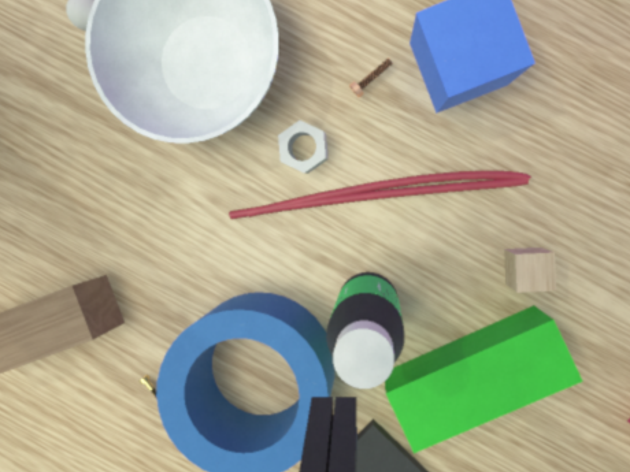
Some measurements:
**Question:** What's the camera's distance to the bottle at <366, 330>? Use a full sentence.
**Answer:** As far as I can tell, the bottle at <366, 330> is 213 millimeters from the camera.

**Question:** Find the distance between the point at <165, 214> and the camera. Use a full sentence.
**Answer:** From where the picture was taken, the point at <165, 214> is about 337 millimeters away.

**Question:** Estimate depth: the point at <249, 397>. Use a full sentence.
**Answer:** In camera coordinates, the point at <249, 397> has a depth of 343 millimeters.

